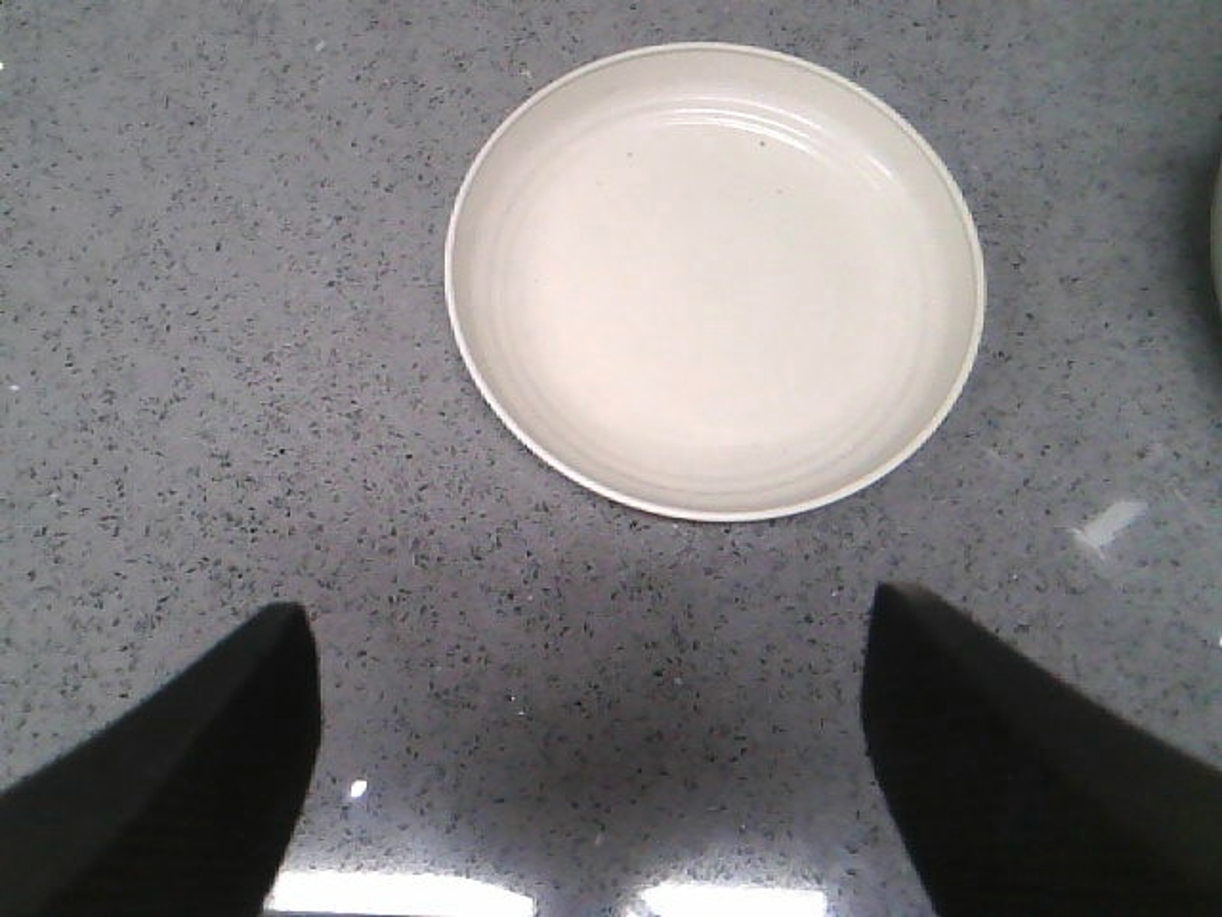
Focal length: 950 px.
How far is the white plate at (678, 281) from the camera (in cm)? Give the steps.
True span ≈ 19.3 cm
Edges: (447, 281), (984, 281)
Apparent span = 984 - 447 = 537 px
Depth = focal length · true span / apparent span = 950 · 19.3 / 537 = 34.1 cm
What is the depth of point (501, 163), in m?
0.37
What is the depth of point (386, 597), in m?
0.33
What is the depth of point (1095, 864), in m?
0.07
